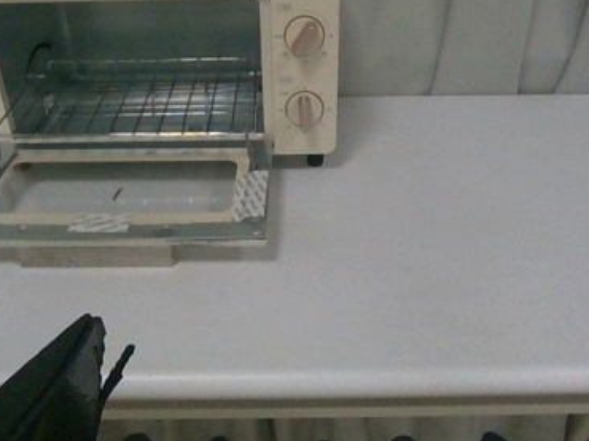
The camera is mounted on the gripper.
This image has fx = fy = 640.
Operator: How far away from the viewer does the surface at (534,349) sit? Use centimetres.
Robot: 45.0
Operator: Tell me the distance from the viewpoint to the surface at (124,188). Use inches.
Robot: 24.0
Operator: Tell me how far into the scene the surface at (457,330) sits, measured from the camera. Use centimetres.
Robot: 46.5
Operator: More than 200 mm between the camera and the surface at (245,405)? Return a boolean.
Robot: true
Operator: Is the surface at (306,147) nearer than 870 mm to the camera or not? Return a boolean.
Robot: true
